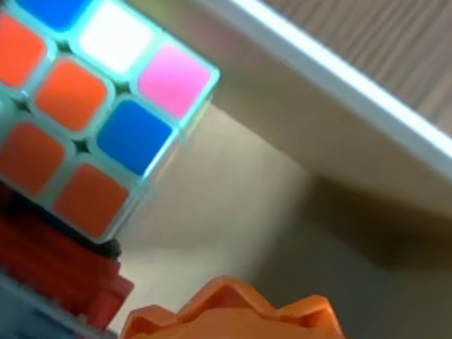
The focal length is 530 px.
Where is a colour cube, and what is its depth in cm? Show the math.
Pixel: (72, 95)
Endpoints: (10, 186), (133, 10)
Size in the image = √((133 − 10)² + (186 − 10)²) = 215 px
Physical size ≈ 5.4 cm
Distance = focal length × physical size / size in the image = 530 × 5.4 / 215 = 13.3 cm
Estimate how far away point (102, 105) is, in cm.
13.2
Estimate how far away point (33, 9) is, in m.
0.130
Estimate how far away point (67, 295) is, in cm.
13.1
